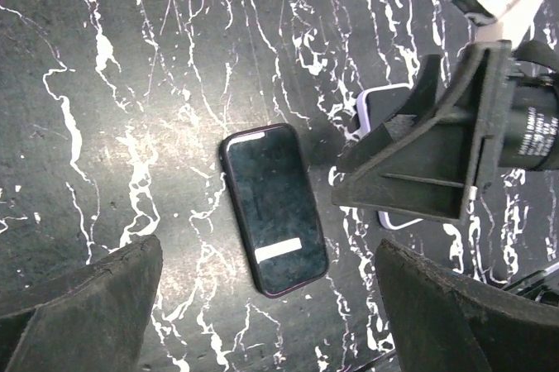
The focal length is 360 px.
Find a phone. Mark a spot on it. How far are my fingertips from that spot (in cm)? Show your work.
Where the fingertips would meet: pixel (267, 244), depth ≈ 14.9 cm
Phone: pixel (260, 152), depth ≈ 32.3 cm
Forward = object depth − fingertip depth = 32.3 − 14.9 = 17.4 cm
Right of the fingertips ≈ -0.9 cm
Down from the fingertips ≈ -6.2 cm
Distance = √(forward² + right² + down²) = √(17.4² + (-0.9)² + (-6.2)²) = 18.5 cm
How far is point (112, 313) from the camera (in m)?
0.103
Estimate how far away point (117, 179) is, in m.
0.277
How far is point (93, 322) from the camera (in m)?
0.092
